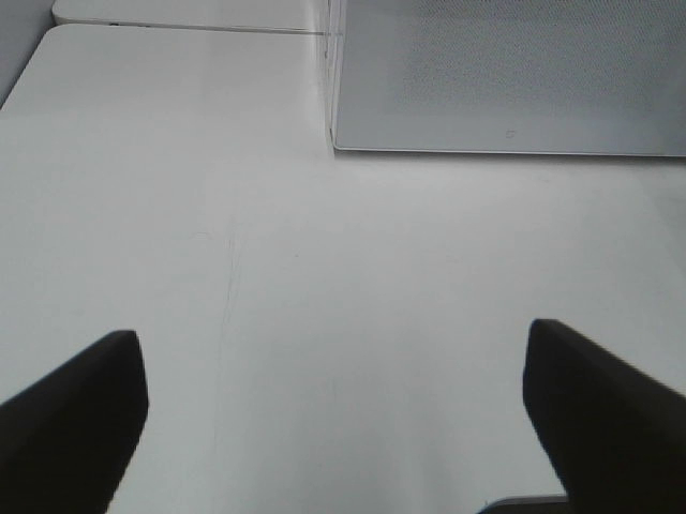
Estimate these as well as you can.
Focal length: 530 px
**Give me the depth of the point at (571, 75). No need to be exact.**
45 centimetres from the camera.

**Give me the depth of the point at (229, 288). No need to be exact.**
41 centimetres from the camera.

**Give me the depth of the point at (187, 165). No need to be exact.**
50 centimetres from the camera.

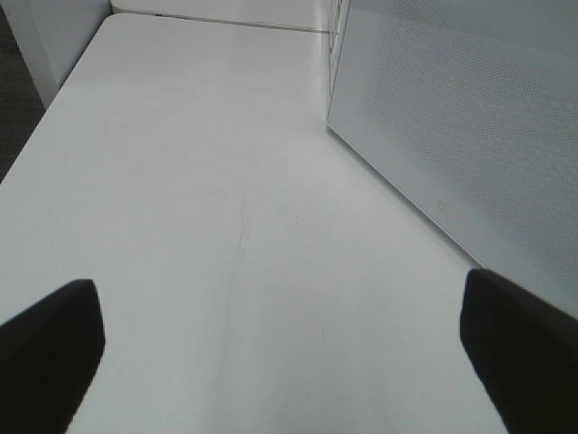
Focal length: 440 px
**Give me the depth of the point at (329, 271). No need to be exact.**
42 centimetres from the camera.

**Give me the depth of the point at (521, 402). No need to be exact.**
10 centimetres from the camera.

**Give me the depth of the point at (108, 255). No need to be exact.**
41 centimetres from the camera.

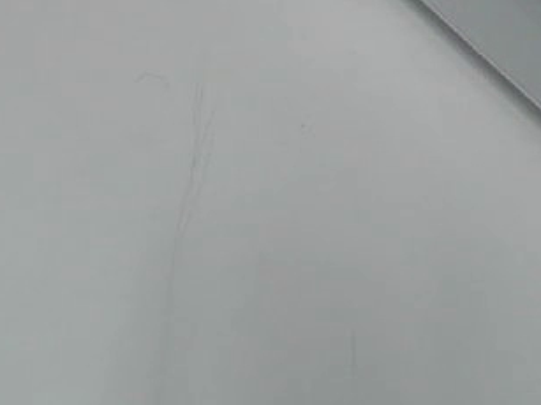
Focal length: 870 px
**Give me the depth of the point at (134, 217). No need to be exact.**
42 centimetres from the camera.

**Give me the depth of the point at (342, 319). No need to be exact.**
40 centimetres from the camera.

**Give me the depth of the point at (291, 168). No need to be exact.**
44 centimetres from the camera.

